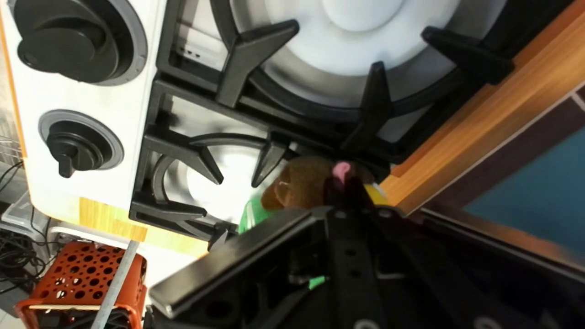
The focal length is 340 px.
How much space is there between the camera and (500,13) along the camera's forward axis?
124 mm

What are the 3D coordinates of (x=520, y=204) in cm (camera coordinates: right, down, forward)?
(9.9, 1.7, 14.6)

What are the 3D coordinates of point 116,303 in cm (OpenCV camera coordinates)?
(-45.3, 36.0, 86.8)

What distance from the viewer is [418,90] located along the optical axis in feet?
0.497

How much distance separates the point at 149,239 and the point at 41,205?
3.65 inches

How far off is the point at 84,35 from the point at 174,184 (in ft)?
0.360

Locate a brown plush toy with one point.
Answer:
(299, 185)

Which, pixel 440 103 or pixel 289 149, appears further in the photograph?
pixel 289 149

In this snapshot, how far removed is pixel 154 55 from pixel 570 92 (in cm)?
20.5

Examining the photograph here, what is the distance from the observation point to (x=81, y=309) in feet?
2.697

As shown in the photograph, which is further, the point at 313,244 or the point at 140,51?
the point at 140,51

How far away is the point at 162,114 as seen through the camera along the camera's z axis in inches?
7.00

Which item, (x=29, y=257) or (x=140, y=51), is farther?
(x=29, y=257)

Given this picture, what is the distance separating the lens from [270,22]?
13.8cm

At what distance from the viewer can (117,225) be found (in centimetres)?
30.6

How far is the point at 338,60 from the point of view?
0.146m

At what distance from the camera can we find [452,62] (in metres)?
0.141

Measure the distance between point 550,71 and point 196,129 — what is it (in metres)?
0.182
